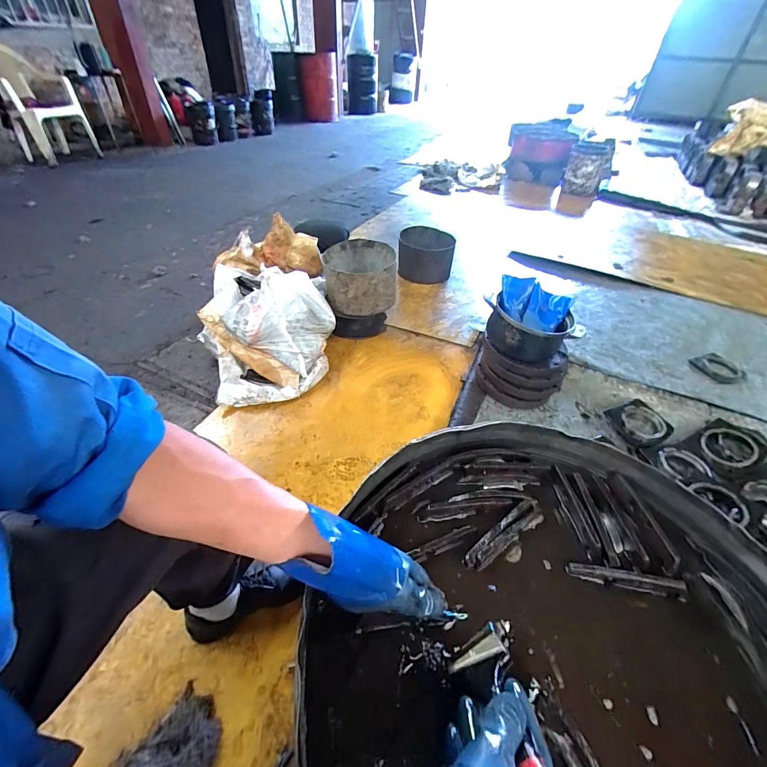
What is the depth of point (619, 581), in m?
0.471
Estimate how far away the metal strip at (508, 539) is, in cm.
52.5
